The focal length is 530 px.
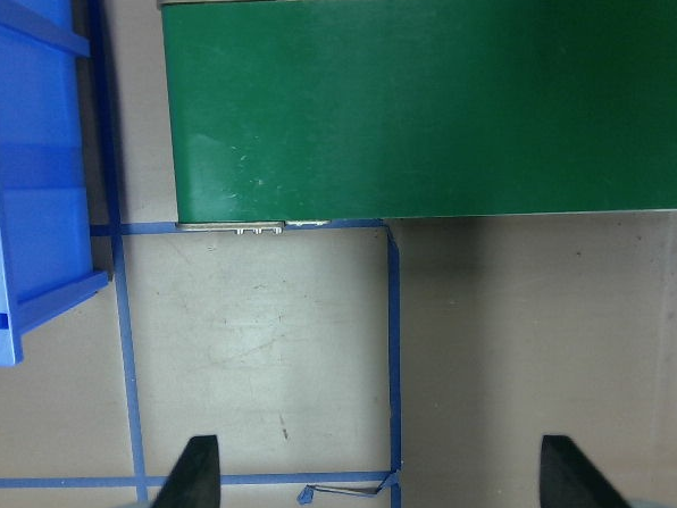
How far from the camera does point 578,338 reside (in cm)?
46.8

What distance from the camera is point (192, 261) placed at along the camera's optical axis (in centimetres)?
46.2

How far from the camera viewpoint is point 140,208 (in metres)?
0.455

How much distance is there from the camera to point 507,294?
18.22 inches

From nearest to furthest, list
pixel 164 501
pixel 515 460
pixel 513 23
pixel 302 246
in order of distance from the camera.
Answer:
1. pixel 164 501
2. pixel 513 23
3. pixel 302 246
4. pixel 515 460

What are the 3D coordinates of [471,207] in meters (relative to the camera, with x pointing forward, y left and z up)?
(0.379, -0.096, 0.034)

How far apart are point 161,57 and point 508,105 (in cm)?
27.8

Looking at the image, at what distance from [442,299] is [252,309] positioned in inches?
6.63

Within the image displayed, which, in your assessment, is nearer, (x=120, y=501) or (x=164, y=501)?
(x=164, y=501)

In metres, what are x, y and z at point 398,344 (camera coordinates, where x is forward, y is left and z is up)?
(0.472, -0.054, -0.082)

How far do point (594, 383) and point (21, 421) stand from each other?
20.79 inches

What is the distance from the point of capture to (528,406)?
1.573 ft

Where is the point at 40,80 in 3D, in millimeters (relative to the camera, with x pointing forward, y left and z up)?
(377, 212, 124)

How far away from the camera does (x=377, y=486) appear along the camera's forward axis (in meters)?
0.494

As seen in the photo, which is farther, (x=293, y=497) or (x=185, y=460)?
(x=293, y=497)

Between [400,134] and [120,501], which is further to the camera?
[120,501]

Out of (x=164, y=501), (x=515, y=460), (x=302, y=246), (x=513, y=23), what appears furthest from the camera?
(x=515, y=460)

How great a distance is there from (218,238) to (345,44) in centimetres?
19.4

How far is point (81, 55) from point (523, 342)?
1.447 feet

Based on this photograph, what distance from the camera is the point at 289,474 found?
0.494m

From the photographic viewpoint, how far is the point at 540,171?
1.234ft

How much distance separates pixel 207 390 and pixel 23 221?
214mm

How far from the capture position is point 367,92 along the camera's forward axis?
371 mm
